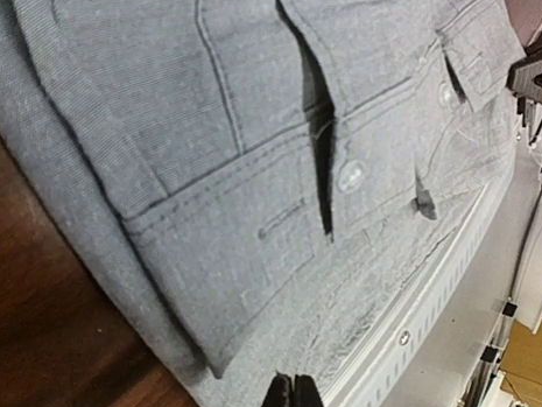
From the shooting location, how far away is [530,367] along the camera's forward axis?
78.87 inches

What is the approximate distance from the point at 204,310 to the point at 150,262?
0.80 inches

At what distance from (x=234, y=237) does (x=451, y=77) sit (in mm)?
141

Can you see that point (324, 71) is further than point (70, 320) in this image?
Yes

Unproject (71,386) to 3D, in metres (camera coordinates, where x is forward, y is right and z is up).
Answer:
(0.085, -0.052, -0.047)

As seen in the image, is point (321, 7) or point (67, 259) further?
point (321, 7)

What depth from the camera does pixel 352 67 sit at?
0.112 metres

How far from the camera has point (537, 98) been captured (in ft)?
0.604

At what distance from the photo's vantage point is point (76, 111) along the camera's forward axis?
0.065m

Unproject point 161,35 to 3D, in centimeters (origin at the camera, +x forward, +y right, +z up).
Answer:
(7.6, -2.3, 3.5)

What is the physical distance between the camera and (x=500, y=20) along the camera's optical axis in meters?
0.173

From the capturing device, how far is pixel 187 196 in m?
0.085

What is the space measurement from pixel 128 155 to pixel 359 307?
0.134 metres

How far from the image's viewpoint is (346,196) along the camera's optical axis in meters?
0.127

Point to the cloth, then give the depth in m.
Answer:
(253,373), 0.122 m

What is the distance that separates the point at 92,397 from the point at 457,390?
58.3 centimetres

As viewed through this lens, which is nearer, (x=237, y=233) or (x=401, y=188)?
(x=237, y=233)

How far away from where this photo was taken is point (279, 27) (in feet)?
0.311
